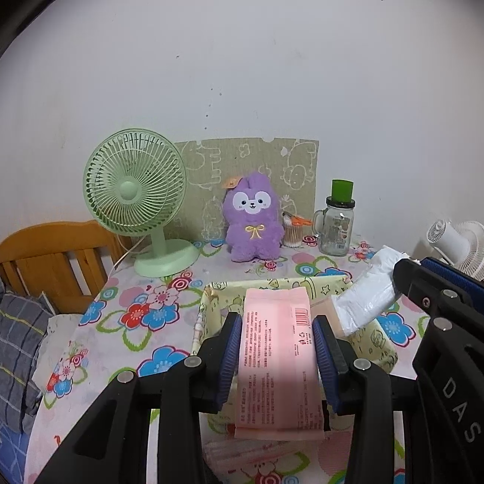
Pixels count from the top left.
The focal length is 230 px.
Prompt: I'm about to grab the purple plush bunny seen at (251, 207). How wide is it in mm? Digits only.
Response: 125

Prompt: Which is farther out, the pink tissue pack seen at (277, 397) or the purple plush bunny seen at (251, 207)?
Response: purple plush bunny

Prompt: How far is the green desk fan seen at (135, 174) from where the picture was taken in mm? Digits only.
Response: 327

